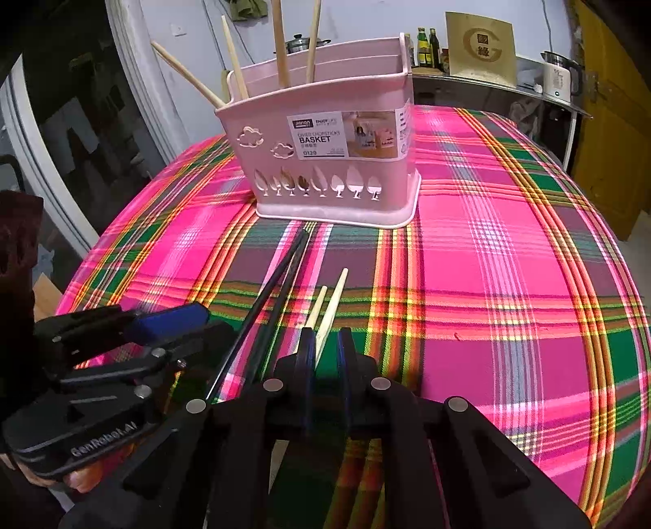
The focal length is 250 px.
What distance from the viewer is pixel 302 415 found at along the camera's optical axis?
0.224 ft

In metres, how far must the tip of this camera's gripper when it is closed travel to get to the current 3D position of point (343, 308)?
0.023

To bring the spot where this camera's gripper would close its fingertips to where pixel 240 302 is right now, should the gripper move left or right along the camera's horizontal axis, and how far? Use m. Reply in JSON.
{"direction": "left", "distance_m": 0.058}

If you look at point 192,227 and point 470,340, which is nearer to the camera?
point 470,340

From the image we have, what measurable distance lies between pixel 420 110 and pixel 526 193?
31.3cm

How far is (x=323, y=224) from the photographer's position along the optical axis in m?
0.198

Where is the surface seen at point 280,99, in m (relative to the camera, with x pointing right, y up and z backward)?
(-0.027, 0.110, -0.129)

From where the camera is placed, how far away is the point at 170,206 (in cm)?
30.8

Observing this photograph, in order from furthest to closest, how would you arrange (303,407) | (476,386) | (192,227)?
(192,227) > (476,386) > (303,407)

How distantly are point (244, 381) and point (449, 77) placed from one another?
1119 mm

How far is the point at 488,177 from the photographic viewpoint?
0.655 feet

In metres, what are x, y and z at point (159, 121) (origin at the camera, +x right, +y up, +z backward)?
(-0.760, 0.700, -0.813)

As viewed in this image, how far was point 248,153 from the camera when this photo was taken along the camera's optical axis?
177 millimetres

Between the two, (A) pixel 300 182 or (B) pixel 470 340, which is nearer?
(B) pixel 470 340

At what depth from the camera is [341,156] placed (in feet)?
0.501

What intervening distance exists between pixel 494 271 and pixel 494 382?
7.3cm

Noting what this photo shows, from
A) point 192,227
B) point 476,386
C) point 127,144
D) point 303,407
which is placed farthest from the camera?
point 127,144

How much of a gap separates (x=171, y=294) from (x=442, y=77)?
1.092 meters

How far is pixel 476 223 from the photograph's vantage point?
16.2cm

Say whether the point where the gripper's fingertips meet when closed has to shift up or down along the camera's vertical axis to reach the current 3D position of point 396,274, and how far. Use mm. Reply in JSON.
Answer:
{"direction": "up", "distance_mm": 36}

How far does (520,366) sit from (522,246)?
3.62 inches

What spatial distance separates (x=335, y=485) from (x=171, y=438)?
0.076 meters

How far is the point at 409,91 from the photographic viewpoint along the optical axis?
12.3 cm

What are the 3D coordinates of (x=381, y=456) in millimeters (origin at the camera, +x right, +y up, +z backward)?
(26, -82, -88)

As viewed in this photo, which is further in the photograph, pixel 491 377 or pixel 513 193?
pixel 513 193

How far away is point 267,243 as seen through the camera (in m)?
0.195

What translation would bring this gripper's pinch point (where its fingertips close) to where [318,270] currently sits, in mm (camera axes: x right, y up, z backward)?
(-5, 38, -37)
